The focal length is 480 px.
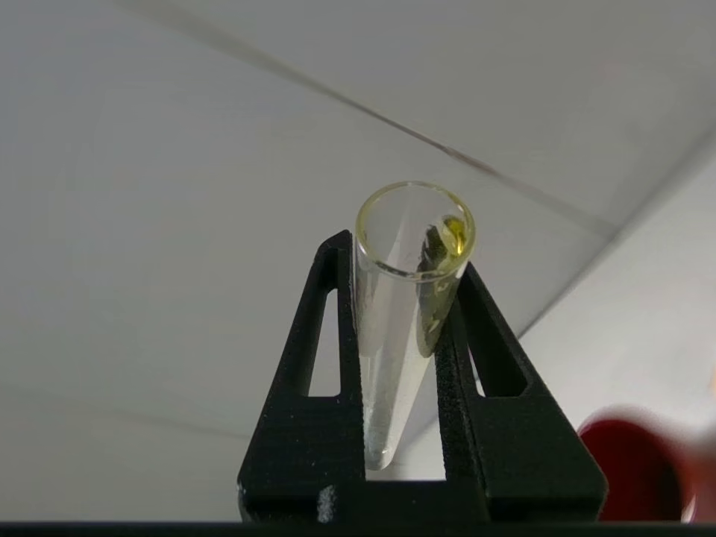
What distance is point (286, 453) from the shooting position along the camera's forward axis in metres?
0.072

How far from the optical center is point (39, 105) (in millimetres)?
319

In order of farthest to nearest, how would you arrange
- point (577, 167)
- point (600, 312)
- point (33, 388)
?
point (33, 388) → point (600, 312) → point (577, 167)

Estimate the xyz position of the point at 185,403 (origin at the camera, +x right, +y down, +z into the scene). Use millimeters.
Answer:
(-193, 151, 533)

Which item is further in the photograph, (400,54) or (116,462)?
(116,462)

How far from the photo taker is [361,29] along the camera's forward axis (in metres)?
0.316

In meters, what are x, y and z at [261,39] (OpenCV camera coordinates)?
(-0.064, -0.151, 0.313)

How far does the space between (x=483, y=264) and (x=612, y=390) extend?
15.1 centimetres

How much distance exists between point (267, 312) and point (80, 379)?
21.1 cm

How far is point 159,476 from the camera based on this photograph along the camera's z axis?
24.57 inches

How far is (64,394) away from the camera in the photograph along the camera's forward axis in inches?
19.55

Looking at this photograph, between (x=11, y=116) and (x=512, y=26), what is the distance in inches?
13.68

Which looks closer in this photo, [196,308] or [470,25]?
[470,25]

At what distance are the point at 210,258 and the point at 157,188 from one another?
0.076 meters

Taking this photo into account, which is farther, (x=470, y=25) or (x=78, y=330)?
(x=78, y=330)

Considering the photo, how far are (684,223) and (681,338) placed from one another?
95mm

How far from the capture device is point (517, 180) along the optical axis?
0.403 metres

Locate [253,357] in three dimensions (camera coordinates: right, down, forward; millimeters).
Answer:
(-109, 93, 500)

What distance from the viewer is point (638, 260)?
1.383 ft

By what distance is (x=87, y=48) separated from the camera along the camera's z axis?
0.301 meters

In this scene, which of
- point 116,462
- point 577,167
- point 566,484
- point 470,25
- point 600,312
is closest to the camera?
point 566,484

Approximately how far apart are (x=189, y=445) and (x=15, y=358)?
0.223m

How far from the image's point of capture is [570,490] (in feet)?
0.217
